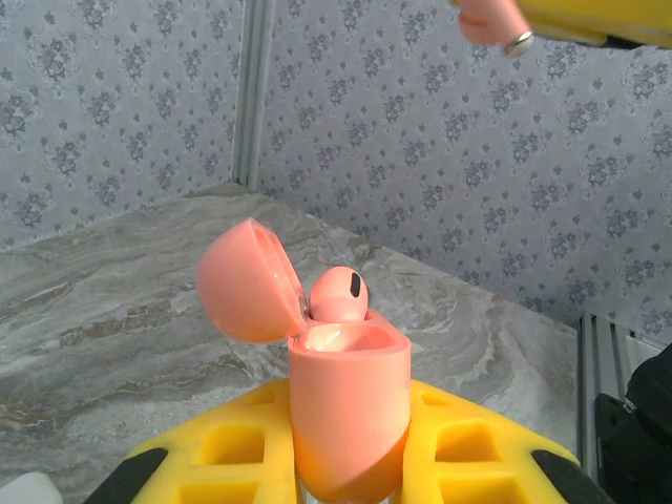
(1) I need to know: is the spot at pixel column 644, row 378 nearer the camera than the spot at pixel column 138, row 62 is? Write 1 for yes and 0 for no.
Solution: 1
(2) Camera distance of the spot at pixel column 270, row 27?
Solution: Seen from the camera, the spot at pixel column 270, row 27 lies at a depth of 0.746 m.
(3) Depth to the spot at pixel column 655, row 285, please.
Solution: The distance between the lens and the spot at pixel column 655, row 285 is 0.632 m.
